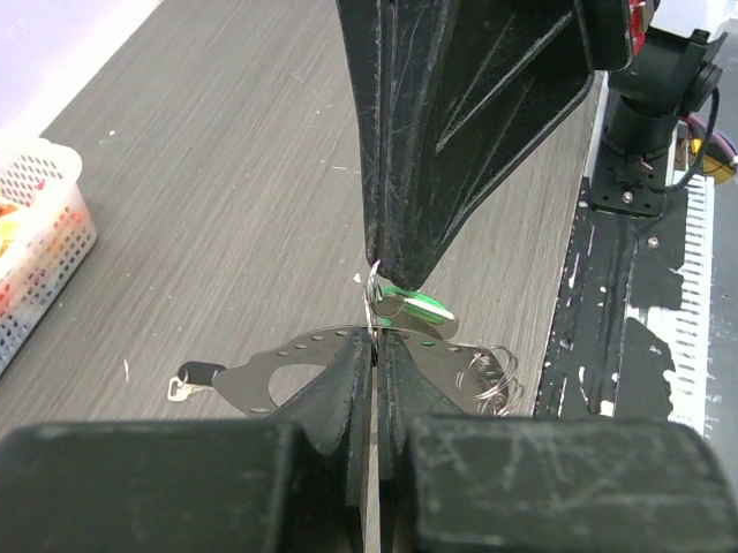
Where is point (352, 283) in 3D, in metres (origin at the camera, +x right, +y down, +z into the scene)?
(-0.017, 0.008, 0.501)

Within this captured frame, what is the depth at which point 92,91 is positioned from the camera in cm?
73.0

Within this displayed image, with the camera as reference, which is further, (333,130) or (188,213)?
(333,130)

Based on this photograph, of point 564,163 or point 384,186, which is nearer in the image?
point 384,186

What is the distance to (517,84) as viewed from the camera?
13.0cm

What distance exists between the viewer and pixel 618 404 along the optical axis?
404mm

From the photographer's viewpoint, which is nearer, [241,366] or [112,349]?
[241,366]

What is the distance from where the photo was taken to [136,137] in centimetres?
66.4

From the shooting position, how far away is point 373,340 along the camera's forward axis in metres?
0.132

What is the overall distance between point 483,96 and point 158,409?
1.432 ft

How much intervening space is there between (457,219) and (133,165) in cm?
60.9

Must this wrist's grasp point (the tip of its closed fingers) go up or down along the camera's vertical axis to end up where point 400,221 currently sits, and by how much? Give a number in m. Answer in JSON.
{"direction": "up", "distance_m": 0.032}

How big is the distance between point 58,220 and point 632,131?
0.584 meters

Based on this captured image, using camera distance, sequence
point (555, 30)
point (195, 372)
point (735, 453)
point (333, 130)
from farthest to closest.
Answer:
point (333, 130) > point (195, 372) > point (735, 453) > point (555, 30)

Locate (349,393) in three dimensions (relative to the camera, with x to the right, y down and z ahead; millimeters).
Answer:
(-4, 22, 94)

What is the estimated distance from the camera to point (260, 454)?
34mm

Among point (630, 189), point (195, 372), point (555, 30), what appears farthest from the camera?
point (630, 189)

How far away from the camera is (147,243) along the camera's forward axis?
1.853ft

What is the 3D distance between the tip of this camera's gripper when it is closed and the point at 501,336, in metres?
0.326

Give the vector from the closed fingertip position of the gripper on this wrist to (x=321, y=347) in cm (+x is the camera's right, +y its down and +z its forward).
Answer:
(-4.5, 4.7, 31.3)

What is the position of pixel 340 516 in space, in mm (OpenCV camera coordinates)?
(-3, 29, 59)

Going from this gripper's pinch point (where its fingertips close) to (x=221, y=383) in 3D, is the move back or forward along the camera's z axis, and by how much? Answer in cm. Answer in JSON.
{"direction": "forward", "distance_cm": 30.8}

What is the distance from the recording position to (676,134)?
20.87 inches

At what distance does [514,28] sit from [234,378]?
1.327ft

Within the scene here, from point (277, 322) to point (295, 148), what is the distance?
236mm

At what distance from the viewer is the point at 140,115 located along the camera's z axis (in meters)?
0.686

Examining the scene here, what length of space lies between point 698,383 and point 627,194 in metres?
0.199
